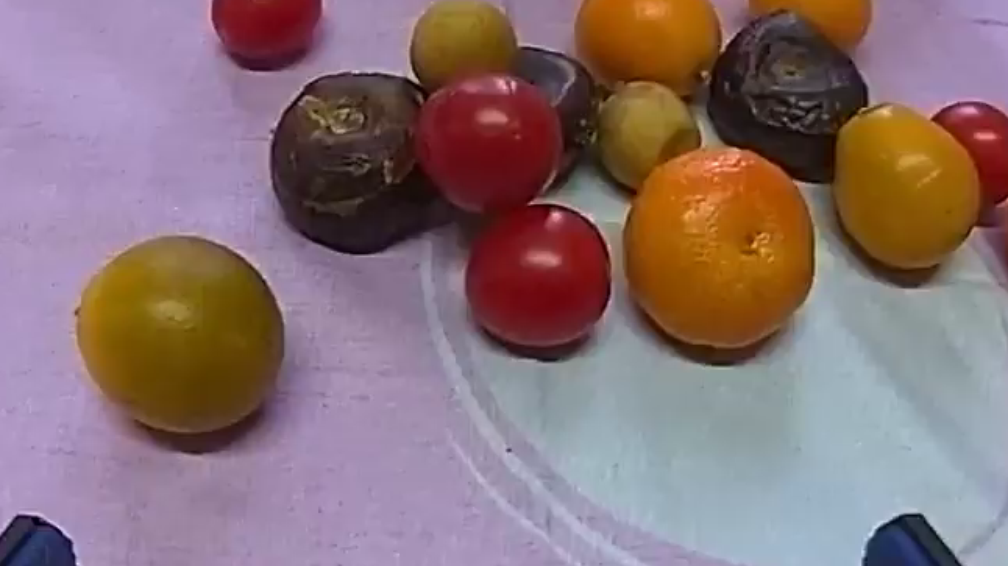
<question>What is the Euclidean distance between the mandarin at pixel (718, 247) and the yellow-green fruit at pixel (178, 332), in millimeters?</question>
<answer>~108 millimeters</answer>
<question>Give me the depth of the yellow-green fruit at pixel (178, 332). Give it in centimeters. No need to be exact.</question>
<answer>~17 centimeters</answer>
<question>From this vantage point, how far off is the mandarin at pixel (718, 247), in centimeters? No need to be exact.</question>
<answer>~19 centimeters</answer>
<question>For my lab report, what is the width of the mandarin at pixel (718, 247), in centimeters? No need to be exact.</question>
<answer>~4 centimeters</answer>
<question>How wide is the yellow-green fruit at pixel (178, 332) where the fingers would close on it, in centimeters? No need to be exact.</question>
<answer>~4 centimeters</answer>
